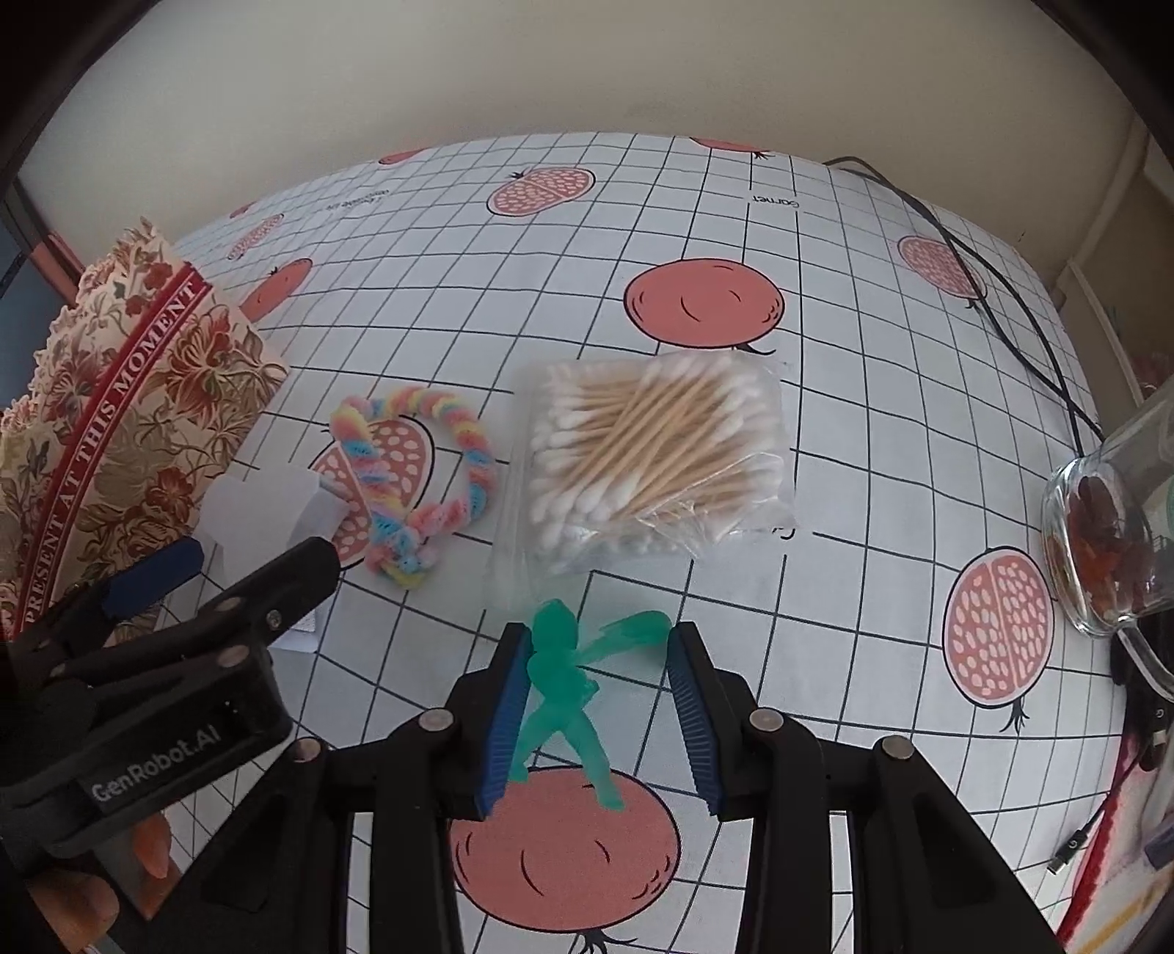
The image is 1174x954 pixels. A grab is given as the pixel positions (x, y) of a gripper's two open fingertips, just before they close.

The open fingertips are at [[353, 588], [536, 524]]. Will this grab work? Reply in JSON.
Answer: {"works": false, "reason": "blocked"}

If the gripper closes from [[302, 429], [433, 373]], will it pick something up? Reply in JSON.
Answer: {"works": false, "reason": "slips"}

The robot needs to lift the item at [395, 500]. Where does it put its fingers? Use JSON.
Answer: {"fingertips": [[342, 492], [511, 429]]}

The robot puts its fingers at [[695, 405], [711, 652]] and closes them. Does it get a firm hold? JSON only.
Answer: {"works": false, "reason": "finger_hits_object"}

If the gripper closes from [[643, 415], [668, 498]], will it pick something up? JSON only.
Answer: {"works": false, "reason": "too_narrow"}

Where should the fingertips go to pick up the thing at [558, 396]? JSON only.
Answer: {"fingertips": [[629, 354], [685, 586]]}

